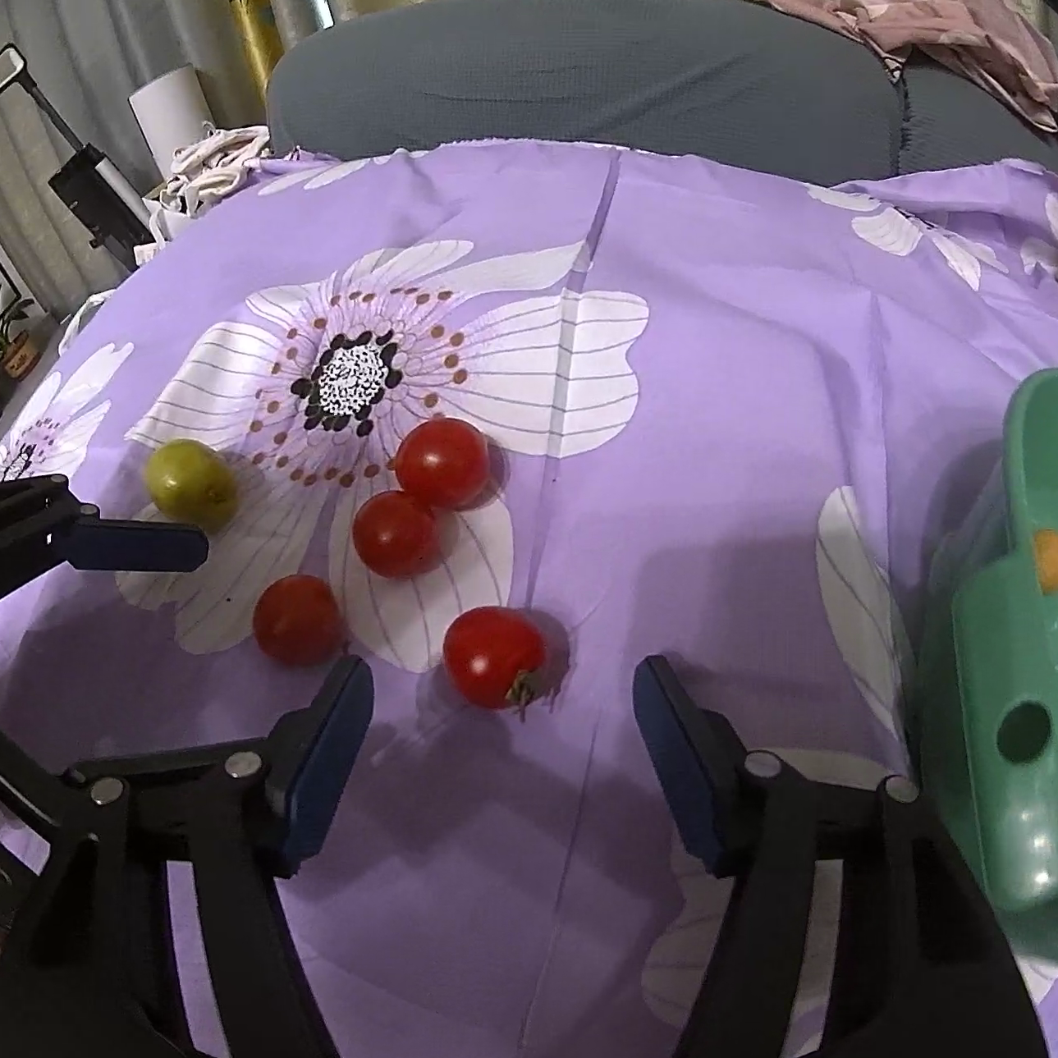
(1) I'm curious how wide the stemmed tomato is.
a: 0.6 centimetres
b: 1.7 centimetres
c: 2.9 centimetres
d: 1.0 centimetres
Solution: c
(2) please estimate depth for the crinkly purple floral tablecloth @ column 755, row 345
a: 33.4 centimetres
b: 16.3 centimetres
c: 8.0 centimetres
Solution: b
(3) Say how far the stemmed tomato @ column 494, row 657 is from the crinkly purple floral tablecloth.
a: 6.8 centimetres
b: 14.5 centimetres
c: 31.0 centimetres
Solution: b
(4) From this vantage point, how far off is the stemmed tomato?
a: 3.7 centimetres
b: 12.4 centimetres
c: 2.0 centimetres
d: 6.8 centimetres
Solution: b
